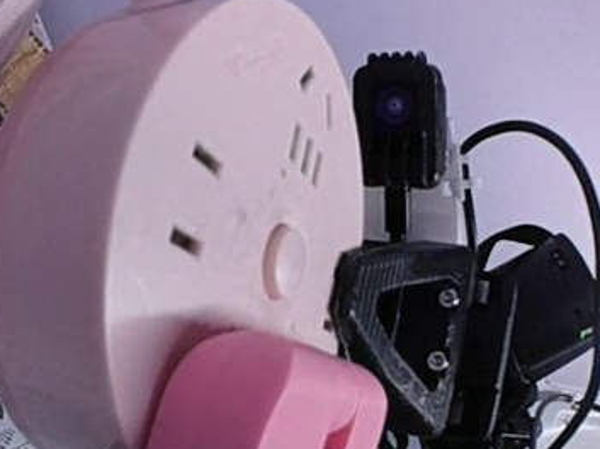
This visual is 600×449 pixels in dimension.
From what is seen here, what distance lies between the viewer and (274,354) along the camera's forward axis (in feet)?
0.252

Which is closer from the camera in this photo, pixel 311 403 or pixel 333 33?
pixel 311 403

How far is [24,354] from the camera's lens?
76 millimetres

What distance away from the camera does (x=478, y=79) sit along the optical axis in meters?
0.672

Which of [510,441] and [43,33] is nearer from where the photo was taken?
[510,441]

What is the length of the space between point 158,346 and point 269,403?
1.9cm

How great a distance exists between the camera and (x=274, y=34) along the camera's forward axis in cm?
10.6

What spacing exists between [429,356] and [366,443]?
8.4 centimetres

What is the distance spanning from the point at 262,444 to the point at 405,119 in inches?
6.67

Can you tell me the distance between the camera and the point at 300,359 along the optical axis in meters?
0.078

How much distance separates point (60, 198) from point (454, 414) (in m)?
0.174

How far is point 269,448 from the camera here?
0.237 feet

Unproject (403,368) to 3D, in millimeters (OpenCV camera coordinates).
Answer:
(31, 41, 164)

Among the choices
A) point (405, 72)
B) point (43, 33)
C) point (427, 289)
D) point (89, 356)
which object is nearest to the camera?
point (89, 356)

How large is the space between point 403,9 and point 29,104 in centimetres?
66.4

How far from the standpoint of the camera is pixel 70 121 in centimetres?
7.7

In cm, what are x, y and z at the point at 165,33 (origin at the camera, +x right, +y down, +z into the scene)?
(-2.0, -3.0, 8.4)

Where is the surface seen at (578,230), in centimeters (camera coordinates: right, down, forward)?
(34.8, 0.4, 66.9)

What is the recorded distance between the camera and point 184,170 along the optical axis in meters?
0.084

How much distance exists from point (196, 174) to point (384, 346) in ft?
0.285

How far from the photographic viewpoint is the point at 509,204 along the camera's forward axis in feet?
2.225

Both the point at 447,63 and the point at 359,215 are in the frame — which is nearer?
the point at 359,215

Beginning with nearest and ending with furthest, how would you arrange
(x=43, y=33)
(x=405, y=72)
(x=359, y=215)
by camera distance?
1. (x=359, y=215)
2. (x=405, y=72)
3. (x=43, y=33)
